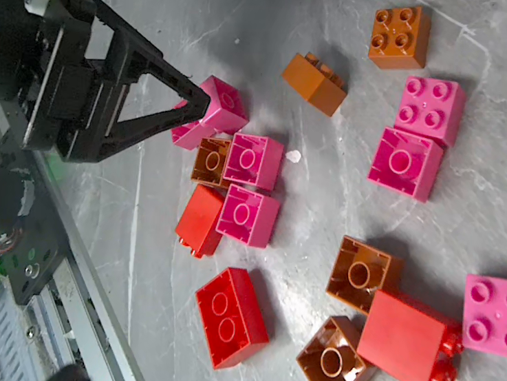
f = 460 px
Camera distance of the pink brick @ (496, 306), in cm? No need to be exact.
From the viewpoint of this photo, the pink brick @ (496, 306) is 22 centimetres away.
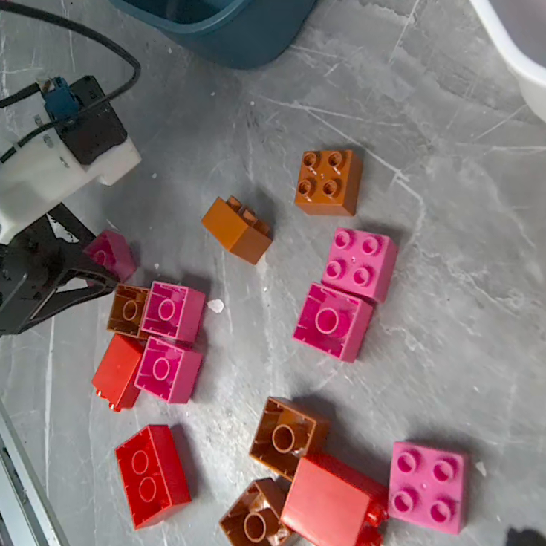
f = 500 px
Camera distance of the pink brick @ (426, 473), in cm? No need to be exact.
From the viewpoint of this photo, the pink brick @ (426, 473) is 23 centimetres away.
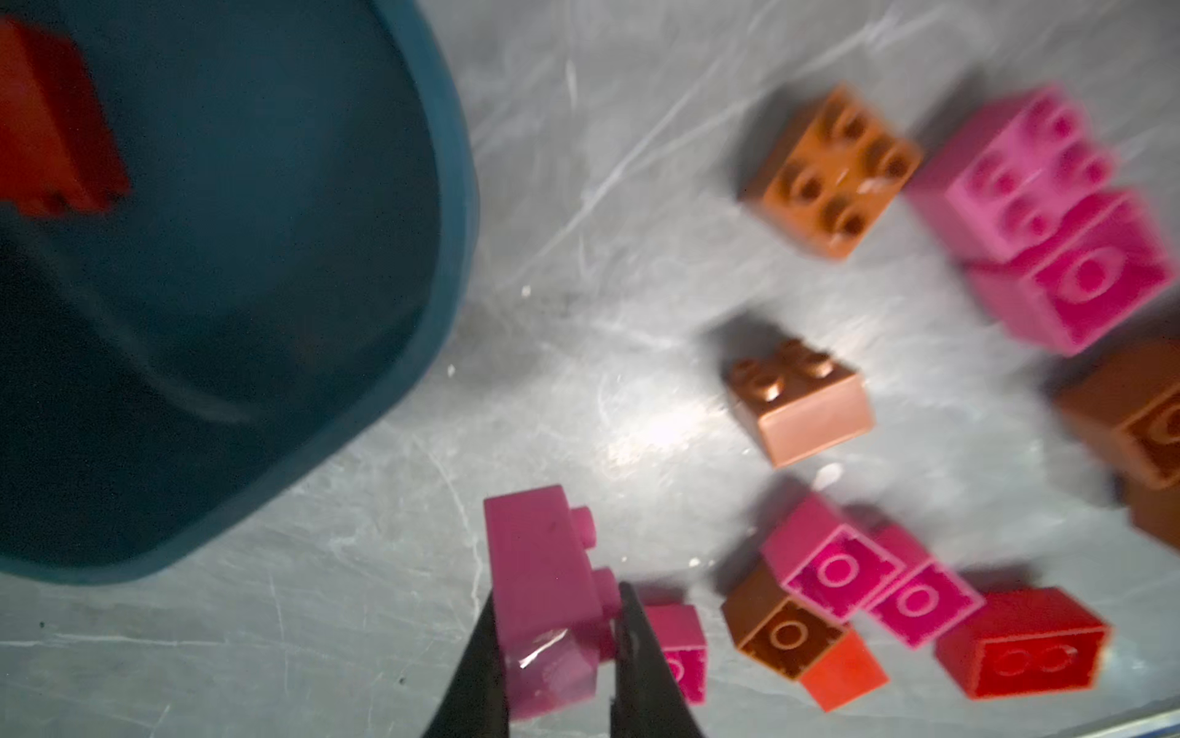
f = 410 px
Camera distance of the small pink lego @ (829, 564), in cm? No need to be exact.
From the viewpoint of this photo, the small pink lego @ (829, 564) is 16 centimetres away.
